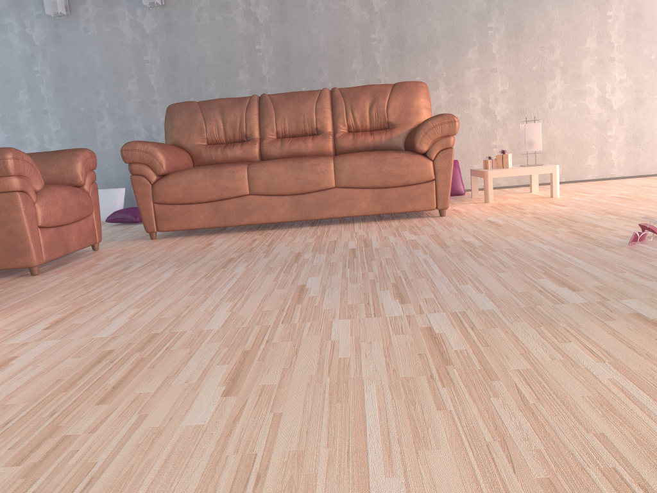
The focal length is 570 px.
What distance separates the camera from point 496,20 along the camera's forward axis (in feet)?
16.7

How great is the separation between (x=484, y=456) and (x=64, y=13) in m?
5.59

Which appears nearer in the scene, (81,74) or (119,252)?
(119,252)

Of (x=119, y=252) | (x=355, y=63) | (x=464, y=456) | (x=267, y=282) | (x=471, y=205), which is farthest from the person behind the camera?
(x=355, y=63)

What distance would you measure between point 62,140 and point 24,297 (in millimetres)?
3593

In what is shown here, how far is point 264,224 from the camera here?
4130mm

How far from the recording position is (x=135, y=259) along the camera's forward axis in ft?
9.93

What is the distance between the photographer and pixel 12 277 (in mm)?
2797

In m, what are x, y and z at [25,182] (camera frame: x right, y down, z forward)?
(-1.44, -0.30, 2.71)

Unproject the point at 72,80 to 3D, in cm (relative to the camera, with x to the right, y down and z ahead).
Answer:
(-239, -155, 533)

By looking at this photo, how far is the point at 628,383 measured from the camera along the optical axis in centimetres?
107

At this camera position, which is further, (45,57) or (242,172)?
(45,57)

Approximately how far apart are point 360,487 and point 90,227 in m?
2.97

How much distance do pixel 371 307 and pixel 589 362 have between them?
683 mm

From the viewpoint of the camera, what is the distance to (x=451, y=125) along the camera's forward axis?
11.7 ft

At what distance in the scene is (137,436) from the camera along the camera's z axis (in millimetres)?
1024

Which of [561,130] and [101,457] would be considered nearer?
[101,457]

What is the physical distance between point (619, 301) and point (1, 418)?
60.7 inches

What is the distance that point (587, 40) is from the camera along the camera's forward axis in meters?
5.10

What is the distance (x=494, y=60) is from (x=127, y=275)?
13.0 ft

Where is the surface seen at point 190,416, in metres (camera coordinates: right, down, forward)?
(-0.26, 0.32, 1.09)

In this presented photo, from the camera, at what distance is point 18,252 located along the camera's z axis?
108 inches

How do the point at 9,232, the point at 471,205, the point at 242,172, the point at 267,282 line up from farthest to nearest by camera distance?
the point at 471,205, the point at 242,172, the point at 9,232, the point at 267,282
